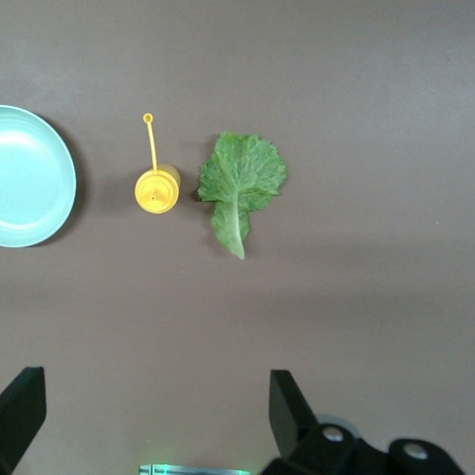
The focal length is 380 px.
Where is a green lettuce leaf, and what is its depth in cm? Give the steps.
Position in the image: (244, 172)
Edge pixels: (214, 227), (262, 139)
Span in pixels = √((262 - 214)² + (227 - 139)²) = 100 px
Real span ≈ 13.8 cm
Depth = focal length · real span / span in pixels = 380 · 13.8 / 100 = 52.4 cm
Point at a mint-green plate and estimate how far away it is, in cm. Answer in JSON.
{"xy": [7, 175], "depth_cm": 55.7}
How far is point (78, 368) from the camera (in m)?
0.632
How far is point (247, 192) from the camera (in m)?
0.543
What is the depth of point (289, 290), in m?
0.586
